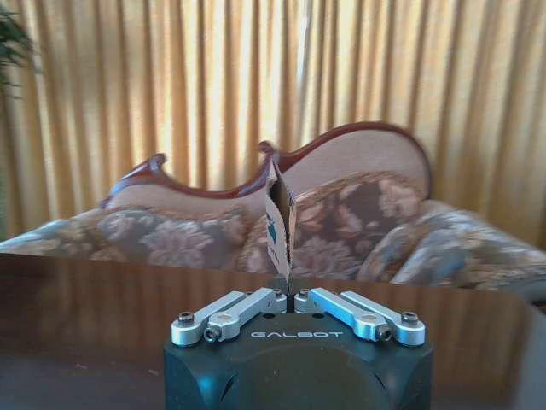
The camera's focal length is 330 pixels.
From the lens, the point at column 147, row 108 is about 2.21 m away.
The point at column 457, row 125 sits 2.02 m from the camera.
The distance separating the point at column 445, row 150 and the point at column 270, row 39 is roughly 1.27 m.
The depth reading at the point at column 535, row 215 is 2.06 m.
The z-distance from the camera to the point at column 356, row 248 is 1.35 m.
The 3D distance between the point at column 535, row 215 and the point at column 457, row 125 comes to 0.75 m.
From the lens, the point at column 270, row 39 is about 2.01 m away.
